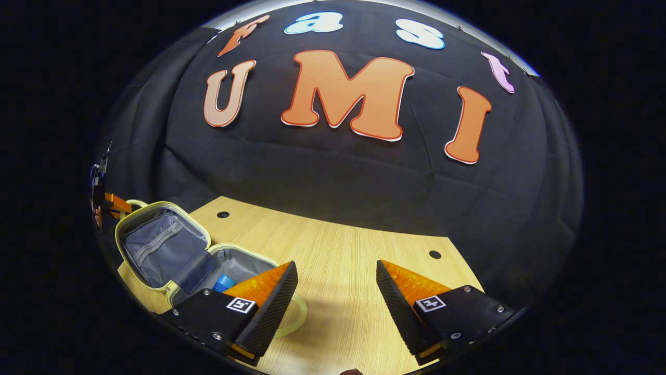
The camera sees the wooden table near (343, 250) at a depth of 49.1 cm.
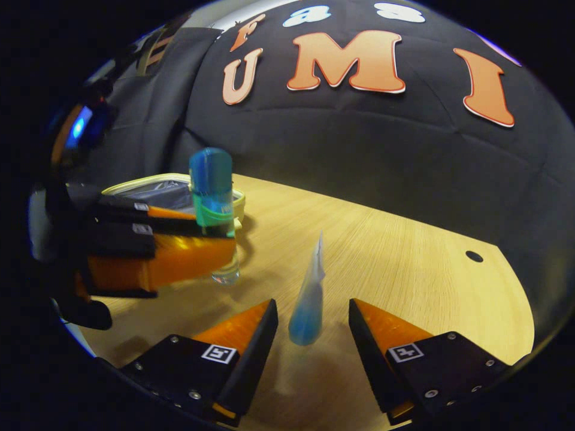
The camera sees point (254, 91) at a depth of 54.5 cm.
